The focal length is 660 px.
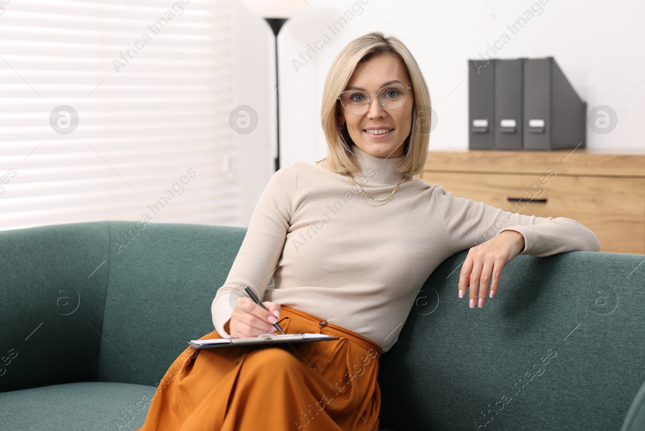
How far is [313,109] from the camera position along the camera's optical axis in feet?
13.9

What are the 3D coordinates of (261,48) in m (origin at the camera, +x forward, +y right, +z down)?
(4.26, -0.39, -1.07)

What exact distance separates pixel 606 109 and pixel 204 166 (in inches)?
88.2

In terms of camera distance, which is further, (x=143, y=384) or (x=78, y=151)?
(x=78, y=151)

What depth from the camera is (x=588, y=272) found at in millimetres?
1544

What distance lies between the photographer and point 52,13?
3.29 meters

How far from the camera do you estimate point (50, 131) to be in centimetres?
329

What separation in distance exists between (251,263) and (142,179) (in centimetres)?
222

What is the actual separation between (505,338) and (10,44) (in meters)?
2.70

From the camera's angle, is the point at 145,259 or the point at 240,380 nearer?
the point at 240,380

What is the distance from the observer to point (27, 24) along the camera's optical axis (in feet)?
10.5

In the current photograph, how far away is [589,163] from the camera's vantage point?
2718 millimetres

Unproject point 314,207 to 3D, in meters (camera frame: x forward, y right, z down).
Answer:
(1.69, -0.02, -0.02)

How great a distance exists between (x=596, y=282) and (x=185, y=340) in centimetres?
117

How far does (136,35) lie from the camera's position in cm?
361

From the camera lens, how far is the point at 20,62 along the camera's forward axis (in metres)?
3.19

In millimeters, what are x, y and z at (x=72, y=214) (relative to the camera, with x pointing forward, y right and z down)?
(3398, -1273, -5)

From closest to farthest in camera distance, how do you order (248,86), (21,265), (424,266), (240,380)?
1. (240,380)
2. (424,266)
3. (21,265)
4. (248,86)

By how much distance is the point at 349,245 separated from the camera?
5.36ft

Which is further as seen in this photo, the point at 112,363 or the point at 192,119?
the point at 192,119

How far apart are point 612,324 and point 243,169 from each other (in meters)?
2.98

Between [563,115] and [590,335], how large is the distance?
1.71 m

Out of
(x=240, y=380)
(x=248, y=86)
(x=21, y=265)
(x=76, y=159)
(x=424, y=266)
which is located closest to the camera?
(x=240, y=380)
